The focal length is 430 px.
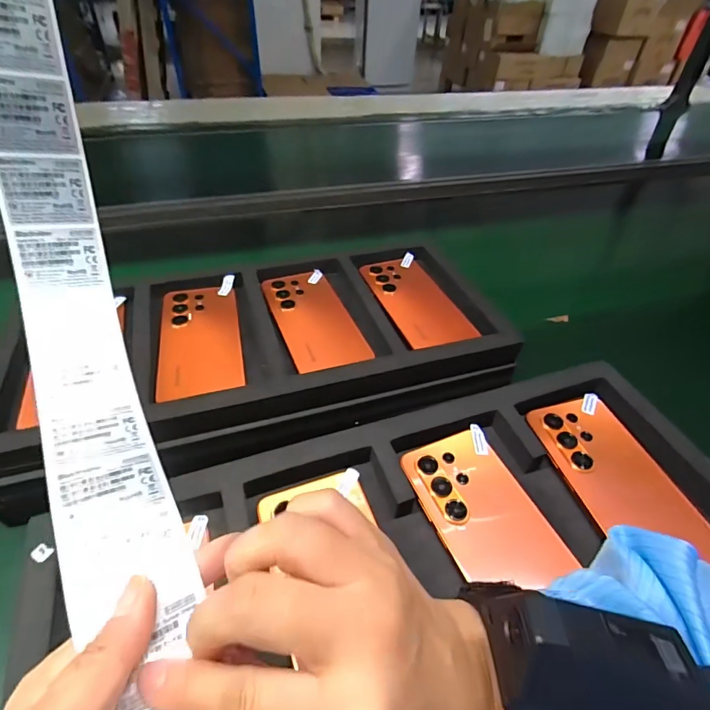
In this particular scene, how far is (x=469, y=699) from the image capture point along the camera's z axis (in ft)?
0.511

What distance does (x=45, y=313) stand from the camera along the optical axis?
0.240 m

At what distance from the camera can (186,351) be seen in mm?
424

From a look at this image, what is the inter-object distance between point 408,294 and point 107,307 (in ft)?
1.078

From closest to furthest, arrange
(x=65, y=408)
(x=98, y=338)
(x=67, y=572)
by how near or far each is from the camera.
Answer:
1. (x=67, y=572)
2. (x=65, y=408)
3. (x=98, y=338)

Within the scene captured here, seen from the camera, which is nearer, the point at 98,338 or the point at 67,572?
the point at 67,572

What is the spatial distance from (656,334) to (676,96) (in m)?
0.937

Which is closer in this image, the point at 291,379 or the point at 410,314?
the point at 291,379

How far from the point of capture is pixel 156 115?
121.8cm

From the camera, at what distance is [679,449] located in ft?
1.139

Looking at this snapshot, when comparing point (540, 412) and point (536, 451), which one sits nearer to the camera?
point (536, 451)

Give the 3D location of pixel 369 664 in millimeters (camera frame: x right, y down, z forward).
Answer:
(4, 94, 132)

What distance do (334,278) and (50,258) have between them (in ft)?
1.064

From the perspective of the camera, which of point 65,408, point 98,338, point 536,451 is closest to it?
point 65,408

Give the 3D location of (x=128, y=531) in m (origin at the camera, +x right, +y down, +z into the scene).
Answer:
(-0.094, 0.073, 0.179)

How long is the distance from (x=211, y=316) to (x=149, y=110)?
1.122 meters

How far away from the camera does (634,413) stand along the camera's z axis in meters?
0.377

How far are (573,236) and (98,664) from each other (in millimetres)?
1954

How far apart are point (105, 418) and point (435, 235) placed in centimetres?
159.6

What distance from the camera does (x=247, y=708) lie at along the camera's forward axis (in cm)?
13.1

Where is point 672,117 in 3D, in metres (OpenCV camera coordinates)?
(1.024, -0.764, 1.396)

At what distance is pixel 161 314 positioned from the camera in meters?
0.456

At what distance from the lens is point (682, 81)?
53.49 inches
